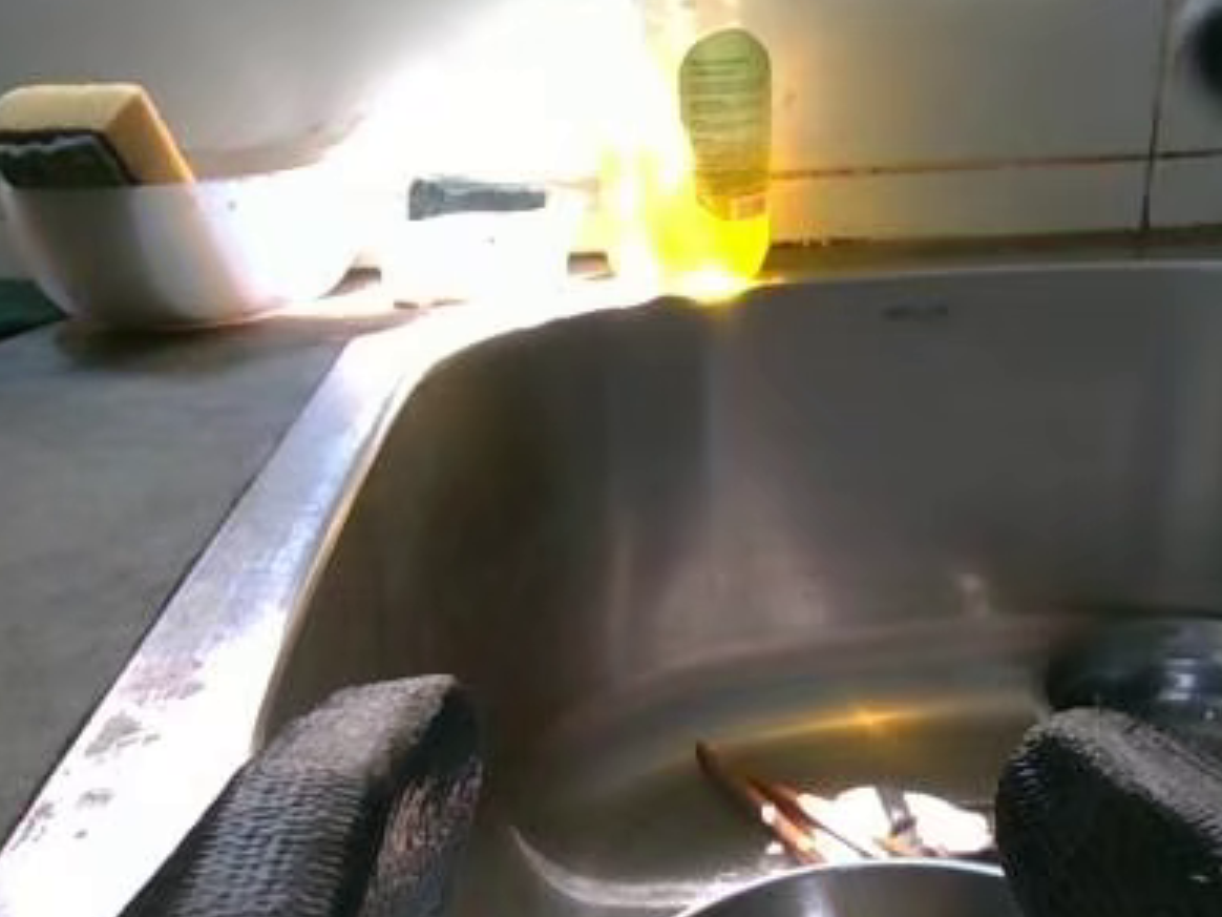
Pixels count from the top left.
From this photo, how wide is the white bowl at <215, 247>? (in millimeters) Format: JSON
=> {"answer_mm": 52}
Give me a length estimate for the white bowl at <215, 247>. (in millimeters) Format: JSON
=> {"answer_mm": 136}
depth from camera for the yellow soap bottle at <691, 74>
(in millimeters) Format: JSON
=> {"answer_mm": 502}
